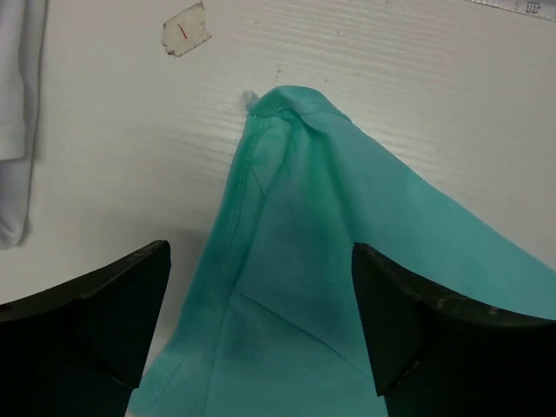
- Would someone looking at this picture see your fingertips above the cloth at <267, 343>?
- Yes.
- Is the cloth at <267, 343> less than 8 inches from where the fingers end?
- Yes.
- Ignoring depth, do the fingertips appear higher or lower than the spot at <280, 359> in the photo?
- Higher.
